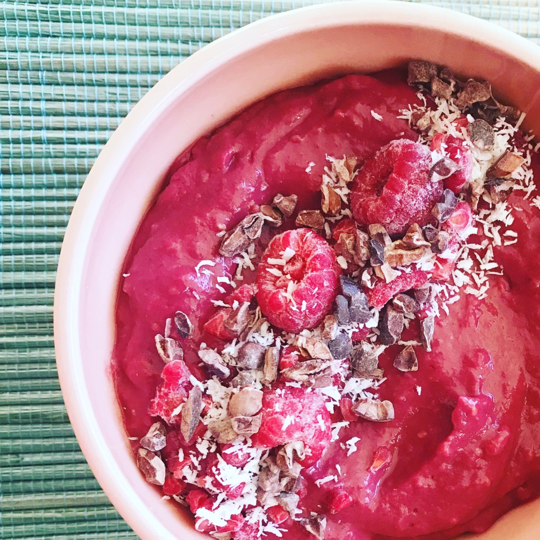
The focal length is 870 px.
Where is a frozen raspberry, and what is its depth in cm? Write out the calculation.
Pixel: (297, 280)
Edge pixels: (289, 331), (306, 228)
Span in pixels = sqrt((306 - 289)**2 + (331 - 228)**2) = 104 px
Real span ~ 2.1 cm
Distance from the camera = focal length * real span / span in pixels = 870 * 2.1 / 104 = 17.6 cm
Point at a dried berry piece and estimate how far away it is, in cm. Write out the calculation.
Pixel: (395, 287)
Edge pixels: (367, 300), (426, 272)
Span in pixels = sqrt((426 - 367)**2 + (300 - 272)**2) = 65 px
Real span ~ 1.3 cm
Distance from the camera = focal length * real span / span in pixels = 870 * 1.3 / 65 = 17.4 cm
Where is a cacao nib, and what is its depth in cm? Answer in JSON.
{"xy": [390, 325], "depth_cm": 18.0}
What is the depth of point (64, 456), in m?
0.205
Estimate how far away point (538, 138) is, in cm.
18.5
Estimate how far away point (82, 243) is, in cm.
17.0
